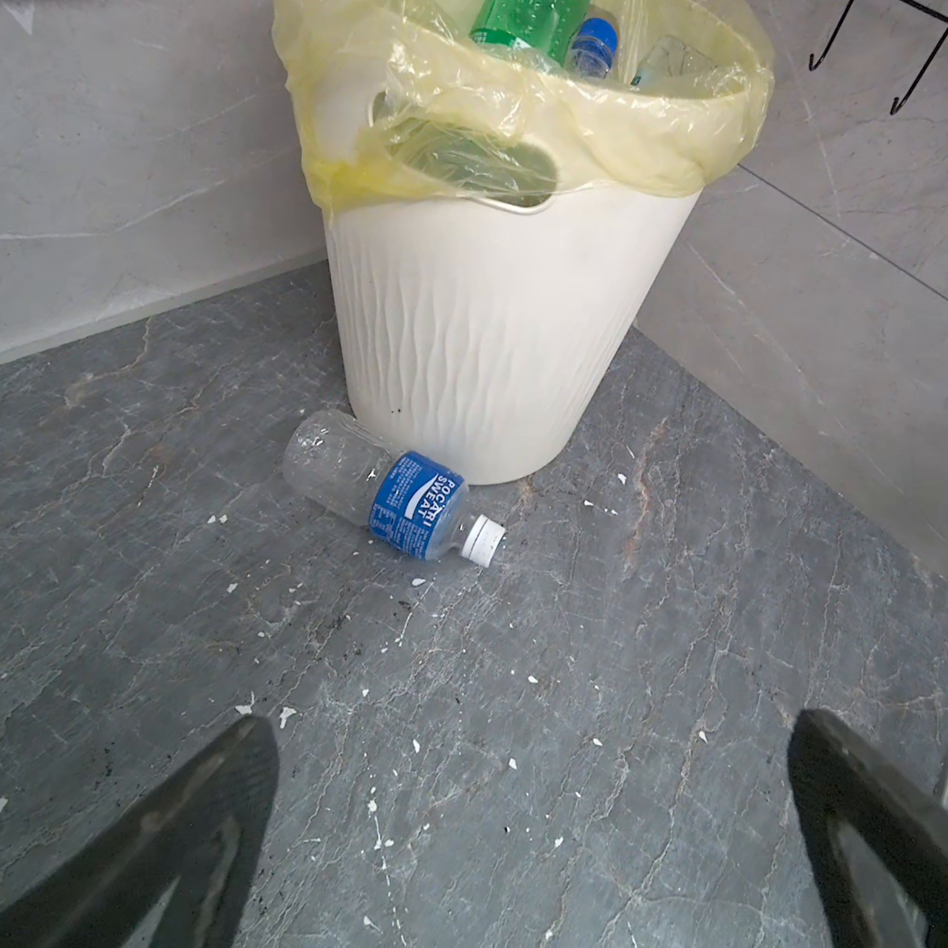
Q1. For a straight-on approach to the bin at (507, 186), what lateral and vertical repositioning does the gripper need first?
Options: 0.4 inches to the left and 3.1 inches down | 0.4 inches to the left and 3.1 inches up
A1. 0.4 inches to the left and 3.1 inches up

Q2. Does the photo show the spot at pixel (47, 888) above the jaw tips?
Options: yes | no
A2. no

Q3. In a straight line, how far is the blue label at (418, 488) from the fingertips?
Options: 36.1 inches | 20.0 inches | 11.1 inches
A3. 11.1 inches

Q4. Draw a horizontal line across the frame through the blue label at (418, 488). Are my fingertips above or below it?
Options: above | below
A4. below

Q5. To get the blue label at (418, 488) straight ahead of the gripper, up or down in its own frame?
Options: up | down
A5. down

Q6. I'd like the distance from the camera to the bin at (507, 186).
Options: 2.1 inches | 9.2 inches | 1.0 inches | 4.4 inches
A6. 9.2 inches

